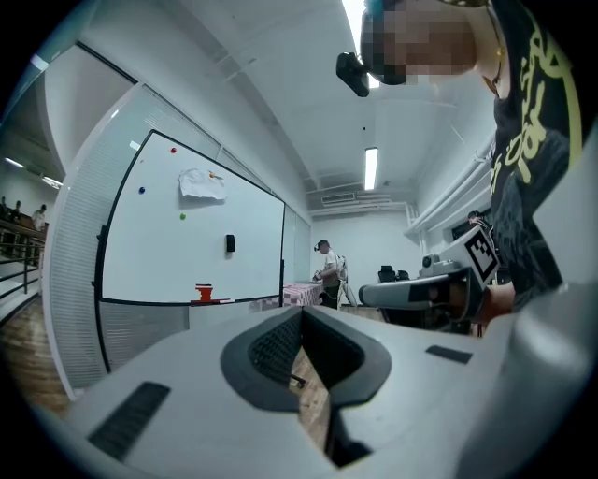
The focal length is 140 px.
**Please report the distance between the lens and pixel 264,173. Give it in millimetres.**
Roughly 2225 mm.

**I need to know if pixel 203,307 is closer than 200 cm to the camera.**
Yes.

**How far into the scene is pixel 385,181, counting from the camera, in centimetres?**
Roughly 362.1 cm.

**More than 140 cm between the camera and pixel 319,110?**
Yes.

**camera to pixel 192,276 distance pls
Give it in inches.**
Roughly 23.7 in.

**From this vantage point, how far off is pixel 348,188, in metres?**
Roughly 4.226 m.

